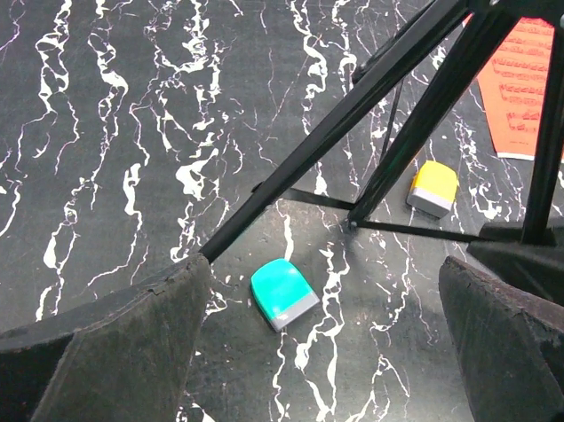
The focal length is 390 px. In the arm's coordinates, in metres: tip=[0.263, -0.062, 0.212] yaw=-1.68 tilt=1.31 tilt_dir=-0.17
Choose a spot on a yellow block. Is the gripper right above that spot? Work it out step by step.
Yellow block: at (433, 186)
Spot straight below the gripper: (278, 328)
Error right in the image ≈ 0.149 m
Error up in the image ≈ 0.144 m
Image right, in the arm's axes = (cos(yaw), sin(yaw)) = (cos(-1.68), sin(-1.68)) = (-0.109, -0.994)
Image up, in the arm's axes = (-sin(yaw), cos(yaw)) = (0.994, -0.109)
Move = error right · image right + error up · image up = 0.149 · (-0.109, -0.994) + 0.144 · (0.994, -0.109) = (0.127, -0.164) m
Goal = tip + move = (0.263, -0.062) + (0.127, -0.164) = (0.390, -0.226) m
Distance to move = √(0.127² + (-0.164)²) = 0.207 m
Lined up (within 0.02 m)? 0.207 ≥ 0.02, so no
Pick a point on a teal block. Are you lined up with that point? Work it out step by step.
Teal block: at (282, 293)
Spot straight below the gripper: (278, 328)
Error right in the image ≈ 0.001 m
Error up in the image ≈ 0.028 m
Image right, in the arm's axes = (cos(yaw), sin(yaw)) = (cos(-1.68), sin(-1.68)) = (-0.109, -0.994)
Image up, in the arm's axes = (-sin(yaw), cos(yaw)) = (0.994, -0.109)
Move = error right · image right + error up · image up = 0.001 · (-0.109, -0.994) + 0.028 · (0.994, -0.109) = (0.028, -0.004) m
Goal = tip + move = (0.263, -0.062) + (0.028, -0.004) = (0.291, -0.066) m
Distance to move = √(0.028² + (-0.004)²) = 0.028 m
Lined up (within 0.02 m)? 0.028 ≥ 0.02, so no
